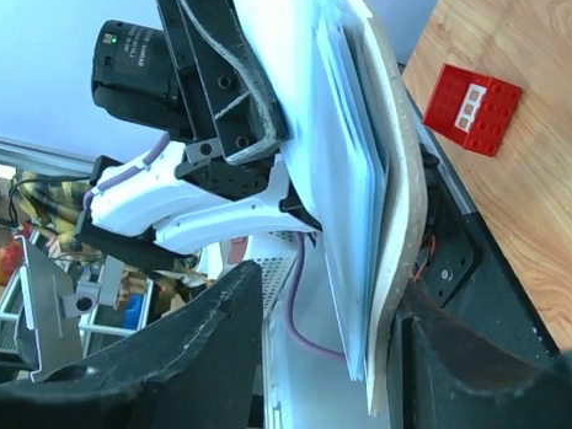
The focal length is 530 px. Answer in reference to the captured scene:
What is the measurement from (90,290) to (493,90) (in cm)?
73.4

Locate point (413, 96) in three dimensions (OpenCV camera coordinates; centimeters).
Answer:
(15.8, -14.5, 63.4)

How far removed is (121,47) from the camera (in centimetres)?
32.8

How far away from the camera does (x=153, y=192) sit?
1.598 feet

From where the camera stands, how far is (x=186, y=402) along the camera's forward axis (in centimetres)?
7.6

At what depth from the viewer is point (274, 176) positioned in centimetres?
47.9

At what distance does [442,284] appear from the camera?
468 millimetres

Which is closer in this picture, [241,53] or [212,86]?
[241,53]

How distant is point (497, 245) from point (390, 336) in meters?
0.352

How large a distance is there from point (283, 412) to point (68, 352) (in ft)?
1.146

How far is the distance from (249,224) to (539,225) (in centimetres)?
26.9

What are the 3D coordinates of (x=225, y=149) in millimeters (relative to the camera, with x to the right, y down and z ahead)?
(-28, -32, 261)

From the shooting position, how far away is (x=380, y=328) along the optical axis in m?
0.119

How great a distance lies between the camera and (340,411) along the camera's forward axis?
25.07 inches

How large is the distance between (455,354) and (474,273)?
38.4cm

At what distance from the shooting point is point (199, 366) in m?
0.084

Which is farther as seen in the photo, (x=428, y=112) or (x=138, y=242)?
(x=138, y=242)

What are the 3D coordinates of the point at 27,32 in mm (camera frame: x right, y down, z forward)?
(-324, -231, 699)

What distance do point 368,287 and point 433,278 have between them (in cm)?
38.6

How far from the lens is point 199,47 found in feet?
0.845

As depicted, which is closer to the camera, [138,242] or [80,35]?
[138,242]

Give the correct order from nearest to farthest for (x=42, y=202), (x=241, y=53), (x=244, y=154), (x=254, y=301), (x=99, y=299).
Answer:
(x=254, y=301), (x=241, y=53), (x=244, y=154), (x=42, y=202), (x=99, y=299)

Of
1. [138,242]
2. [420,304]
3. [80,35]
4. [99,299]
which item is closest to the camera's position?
[420,304]
